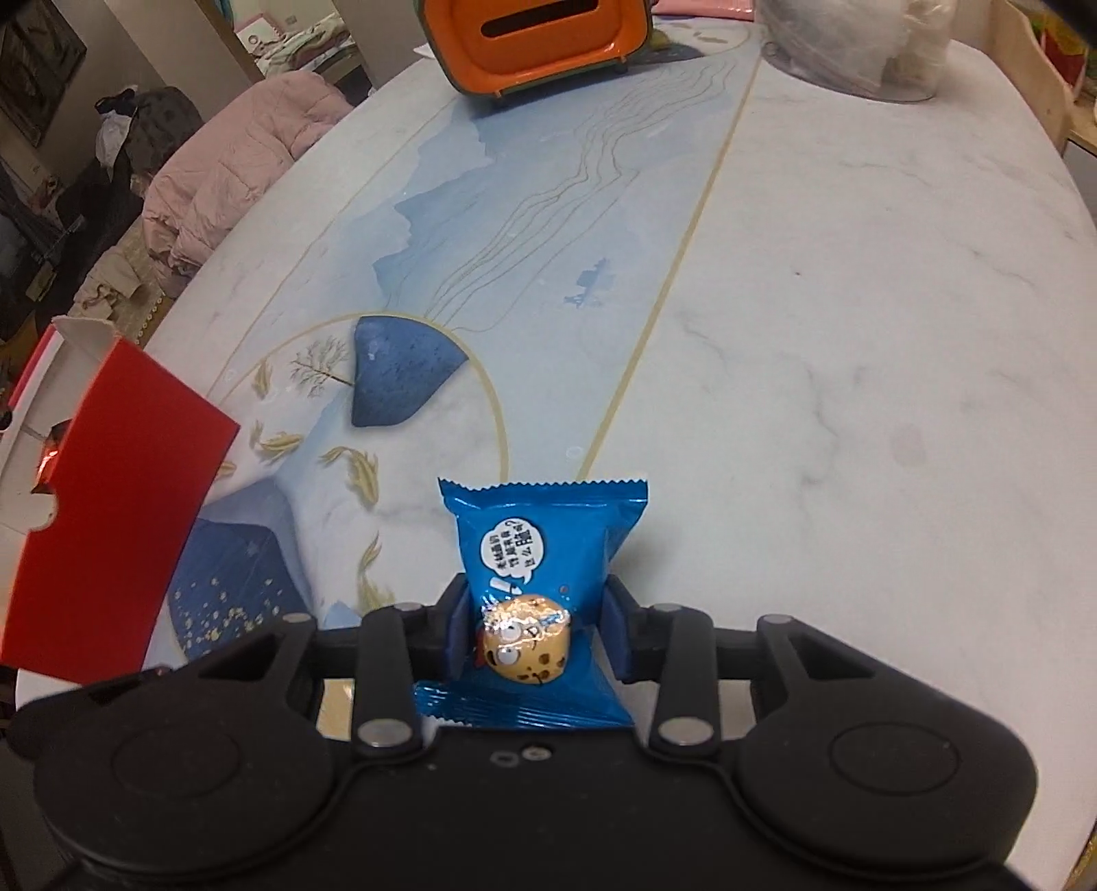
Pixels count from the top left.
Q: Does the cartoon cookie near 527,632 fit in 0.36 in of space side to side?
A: no
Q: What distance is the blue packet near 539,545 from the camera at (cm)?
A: around 13.7 cm
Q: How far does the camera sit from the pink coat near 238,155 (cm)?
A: around 72.4 cm
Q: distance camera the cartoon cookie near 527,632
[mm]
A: around 122 mm
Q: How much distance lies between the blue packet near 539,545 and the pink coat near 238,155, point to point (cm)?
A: around 103.3 cm
